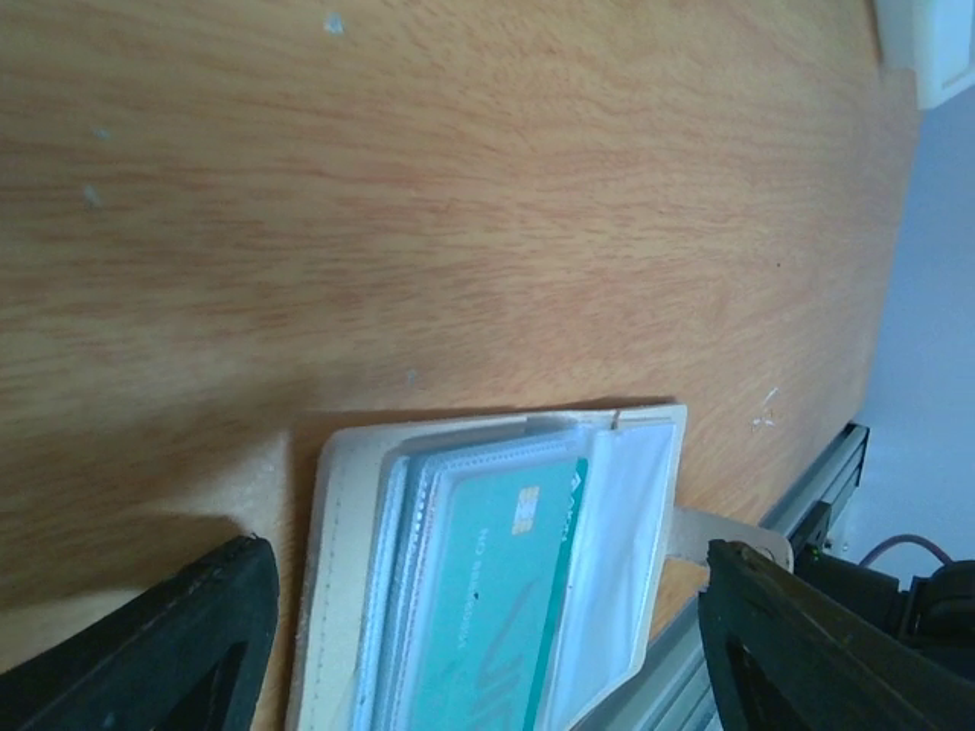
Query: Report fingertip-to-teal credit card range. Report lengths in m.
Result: 0.04 m
